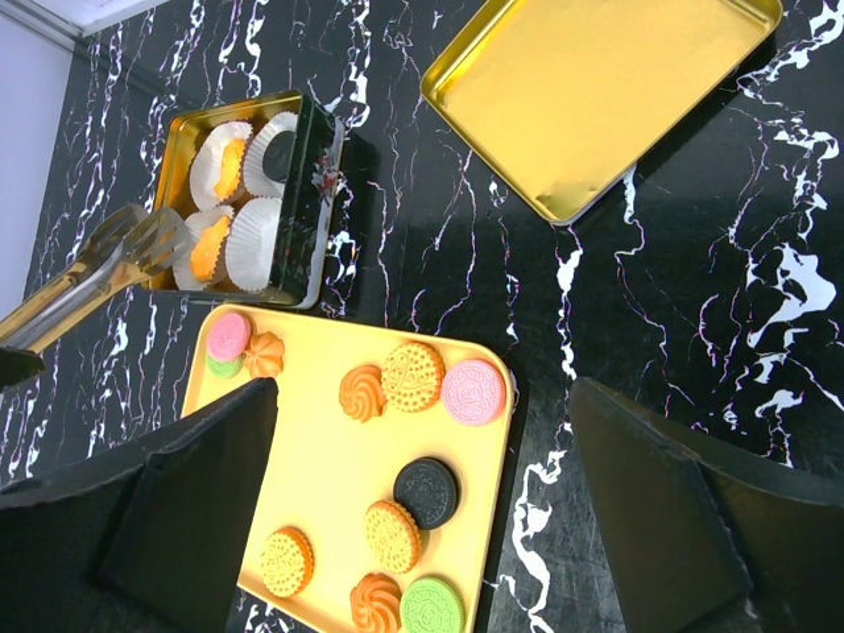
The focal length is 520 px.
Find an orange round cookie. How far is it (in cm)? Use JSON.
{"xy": [391, 530], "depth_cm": 33.8}
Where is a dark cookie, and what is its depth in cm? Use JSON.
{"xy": [426, 488], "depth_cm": 34.0}
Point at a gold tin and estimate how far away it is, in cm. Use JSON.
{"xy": [561, 91], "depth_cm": 35.3}
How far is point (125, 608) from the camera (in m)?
0.076
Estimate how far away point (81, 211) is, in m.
0.641
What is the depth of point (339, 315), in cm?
41.7
